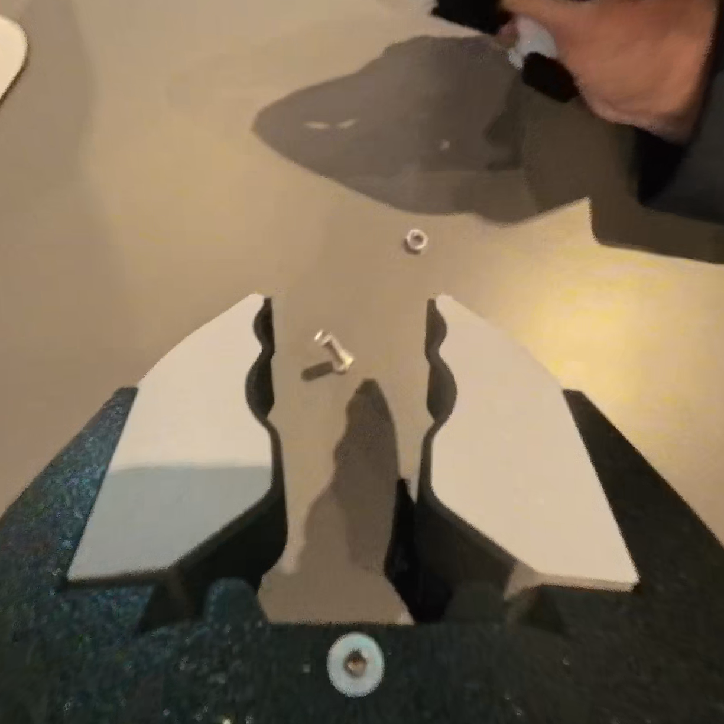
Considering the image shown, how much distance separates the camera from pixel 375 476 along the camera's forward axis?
21.1cm

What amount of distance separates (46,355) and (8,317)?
32 millimetres

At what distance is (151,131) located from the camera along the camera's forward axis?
0.836 ft

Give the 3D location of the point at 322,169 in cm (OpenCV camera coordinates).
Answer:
(-2.1, -10.0, 24.1)

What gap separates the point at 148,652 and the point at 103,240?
0.244 metres

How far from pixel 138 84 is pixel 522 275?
0.239 meters

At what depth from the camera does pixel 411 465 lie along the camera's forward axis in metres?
0.211

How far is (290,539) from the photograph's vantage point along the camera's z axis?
20.9cm

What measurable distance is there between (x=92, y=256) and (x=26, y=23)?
0.559ft

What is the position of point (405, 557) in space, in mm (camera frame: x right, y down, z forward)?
(17, 81, 204)

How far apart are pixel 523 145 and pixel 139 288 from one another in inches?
8.14

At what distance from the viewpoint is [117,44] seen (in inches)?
10.56

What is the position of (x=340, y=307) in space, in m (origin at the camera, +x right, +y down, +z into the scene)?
(-0.011, -0.027, 0.227)

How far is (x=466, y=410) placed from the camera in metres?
0.089

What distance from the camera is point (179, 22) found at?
267mm

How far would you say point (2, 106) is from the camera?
267 millimetres

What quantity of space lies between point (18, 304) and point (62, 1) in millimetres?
197

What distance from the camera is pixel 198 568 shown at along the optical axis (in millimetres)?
65
